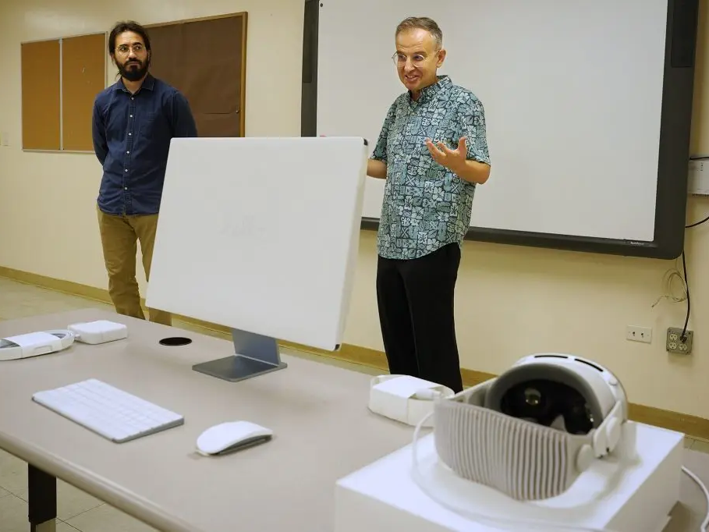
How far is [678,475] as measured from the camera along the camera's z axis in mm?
864

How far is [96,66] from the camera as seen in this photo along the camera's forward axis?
4835mm

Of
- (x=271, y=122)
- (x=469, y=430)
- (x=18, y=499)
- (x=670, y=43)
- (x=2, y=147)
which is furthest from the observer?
(x=2, y=147)

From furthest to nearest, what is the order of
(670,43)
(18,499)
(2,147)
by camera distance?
1. (2,147)
2. (670,43)
3. (18,499)

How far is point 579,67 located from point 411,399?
2118 millimetres

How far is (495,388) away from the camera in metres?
0.81

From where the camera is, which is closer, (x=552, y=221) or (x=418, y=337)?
(x=418, y=337)

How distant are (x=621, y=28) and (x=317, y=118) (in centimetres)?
156

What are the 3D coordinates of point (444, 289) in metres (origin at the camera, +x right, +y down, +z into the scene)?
(0.29, 0.08, 2.25)

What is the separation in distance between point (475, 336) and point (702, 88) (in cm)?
140

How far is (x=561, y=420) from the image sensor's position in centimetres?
79

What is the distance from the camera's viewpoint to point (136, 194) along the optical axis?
118 inches

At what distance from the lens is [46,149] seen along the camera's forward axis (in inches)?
209

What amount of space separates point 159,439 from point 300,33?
313cm

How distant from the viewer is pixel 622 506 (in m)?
0.69

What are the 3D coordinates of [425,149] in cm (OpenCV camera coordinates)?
(22, -37, 217)

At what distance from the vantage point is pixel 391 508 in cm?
68

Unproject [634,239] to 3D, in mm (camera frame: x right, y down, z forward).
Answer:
(1104, -103, 2714)

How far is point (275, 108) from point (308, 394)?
293 centimetres

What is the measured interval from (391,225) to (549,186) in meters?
0.98

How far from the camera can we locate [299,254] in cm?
121

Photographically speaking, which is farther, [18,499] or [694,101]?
[694,101]

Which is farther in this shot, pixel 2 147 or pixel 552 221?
pixel 2 147
